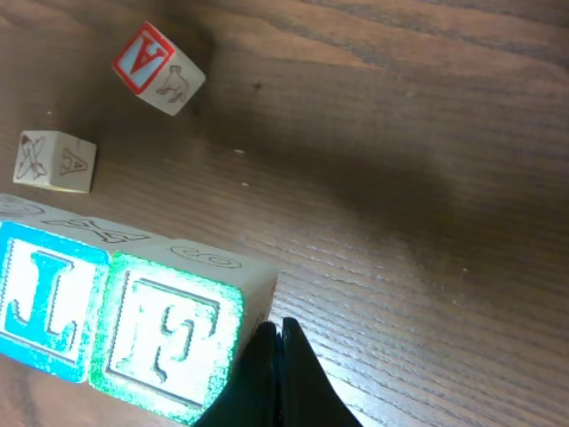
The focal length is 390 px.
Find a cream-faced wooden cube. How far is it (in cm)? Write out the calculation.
Location: (55, 154)
Endpoints: (50, 189), (60, 132)
Apparent span = sqrt((60 - 50)^2 + (189 - 132)^2) = 58 px
Actual span ≈ 3.2 cm
Distance from the camera = focal length * actual span / apparent span = 390 * 3.2 / 58 = 21.5 cm
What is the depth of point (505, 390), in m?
0.144
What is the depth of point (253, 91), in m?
0.199
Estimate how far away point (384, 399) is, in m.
0.159
